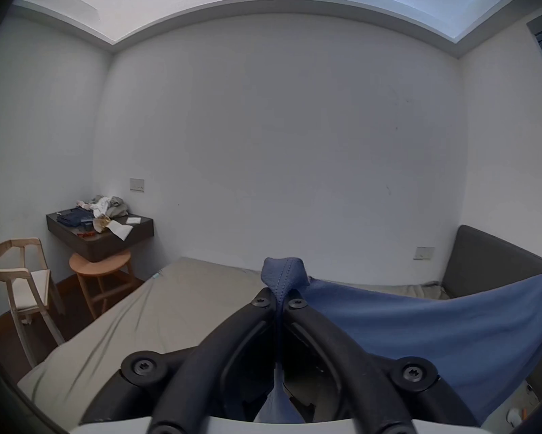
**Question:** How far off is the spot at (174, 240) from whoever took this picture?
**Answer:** Approx. 1350 mm

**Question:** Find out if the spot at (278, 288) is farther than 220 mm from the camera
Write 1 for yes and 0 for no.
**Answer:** 0

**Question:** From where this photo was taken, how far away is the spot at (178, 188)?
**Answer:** Approx. 1250 mm

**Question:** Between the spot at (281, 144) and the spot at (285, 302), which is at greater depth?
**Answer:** The spot at (281, 144)

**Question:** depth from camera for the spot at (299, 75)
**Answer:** Approx. 957 mm

